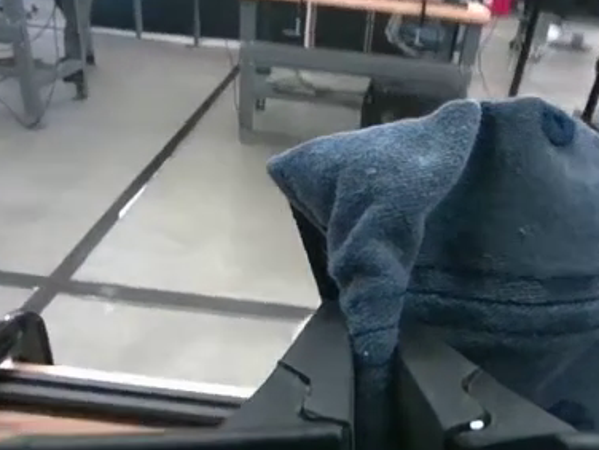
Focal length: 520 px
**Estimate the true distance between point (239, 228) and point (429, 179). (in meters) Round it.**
approx. 2.10 m

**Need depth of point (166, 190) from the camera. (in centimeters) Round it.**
approx. 242 cm

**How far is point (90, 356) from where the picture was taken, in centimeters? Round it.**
approx. 151 cm

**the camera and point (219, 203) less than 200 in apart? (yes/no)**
yes

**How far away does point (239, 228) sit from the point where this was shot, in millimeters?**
approx. 2176 mm

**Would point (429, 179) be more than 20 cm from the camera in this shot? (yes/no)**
no

